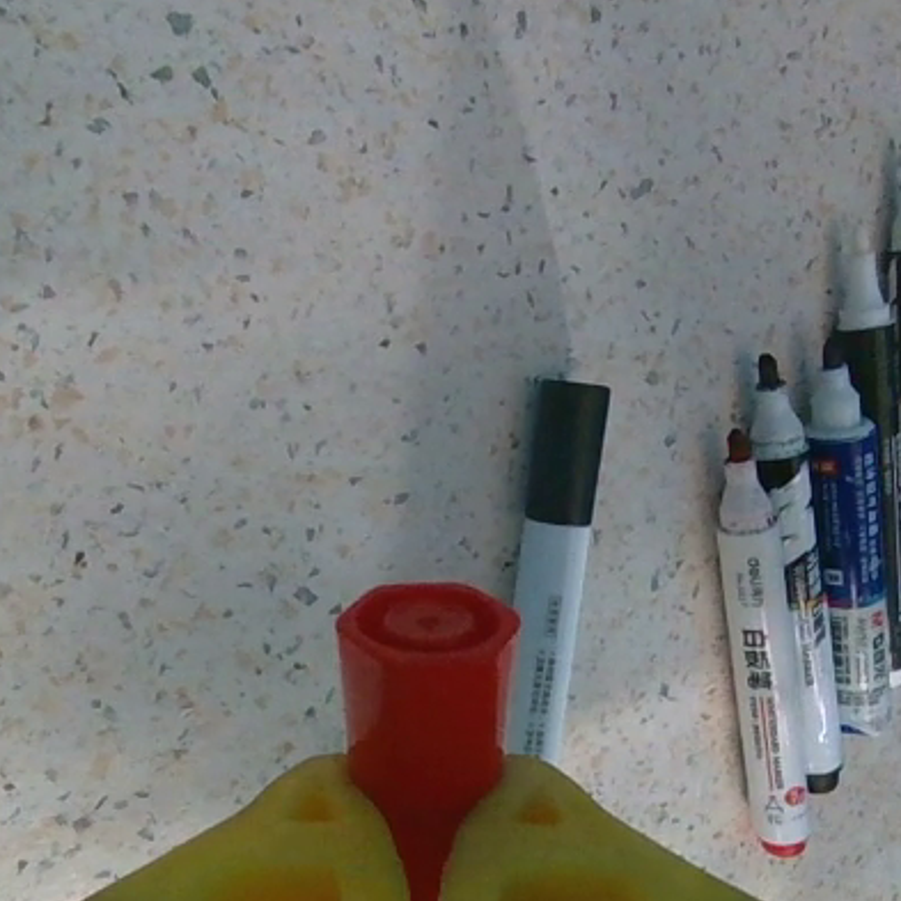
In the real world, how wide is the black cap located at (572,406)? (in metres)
0.014
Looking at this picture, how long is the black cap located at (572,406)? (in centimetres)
3.0
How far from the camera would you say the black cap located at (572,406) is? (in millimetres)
190
